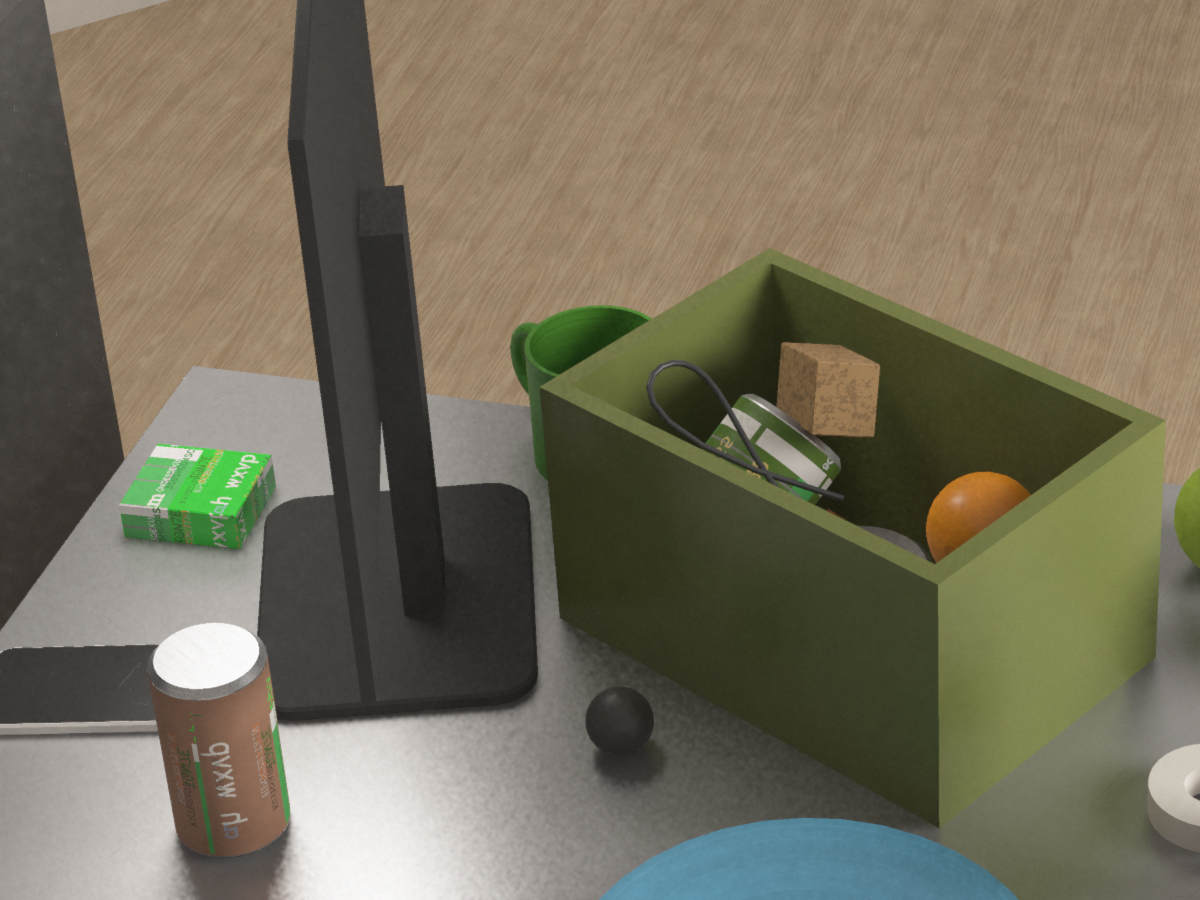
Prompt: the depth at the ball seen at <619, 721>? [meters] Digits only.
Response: 1.88

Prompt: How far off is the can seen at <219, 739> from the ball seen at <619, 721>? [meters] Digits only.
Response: 0.23

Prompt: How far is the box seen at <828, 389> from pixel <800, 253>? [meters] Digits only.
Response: 2.25

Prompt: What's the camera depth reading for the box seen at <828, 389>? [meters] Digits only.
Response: 1.91

